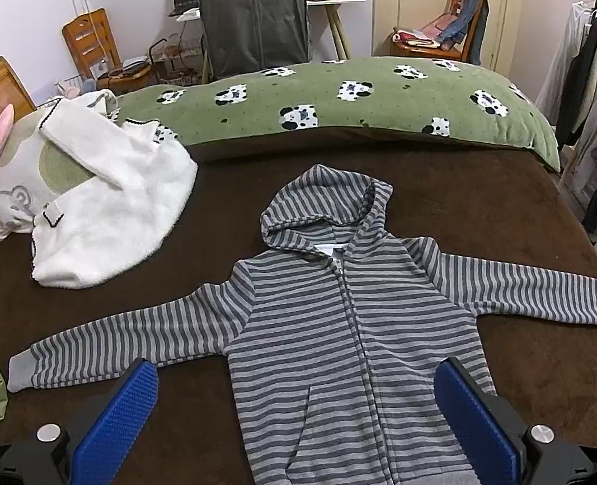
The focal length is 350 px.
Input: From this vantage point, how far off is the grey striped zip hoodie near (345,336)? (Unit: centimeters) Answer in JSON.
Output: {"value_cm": 55.4}
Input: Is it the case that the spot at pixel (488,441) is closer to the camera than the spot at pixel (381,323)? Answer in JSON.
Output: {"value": true}
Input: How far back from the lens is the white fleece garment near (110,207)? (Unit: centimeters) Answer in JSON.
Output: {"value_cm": 77.5}
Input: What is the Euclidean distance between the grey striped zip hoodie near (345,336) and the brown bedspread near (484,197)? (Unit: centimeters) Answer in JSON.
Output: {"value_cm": 53.1}
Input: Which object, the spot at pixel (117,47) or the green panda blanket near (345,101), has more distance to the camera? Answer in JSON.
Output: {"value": "spot at pixel (117,47)"}
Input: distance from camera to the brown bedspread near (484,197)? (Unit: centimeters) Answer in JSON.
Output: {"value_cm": 77.7}
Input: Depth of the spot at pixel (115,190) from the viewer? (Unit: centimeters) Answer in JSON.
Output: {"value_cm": 78.7}
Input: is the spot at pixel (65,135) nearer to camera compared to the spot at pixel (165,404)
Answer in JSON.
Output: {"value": false}
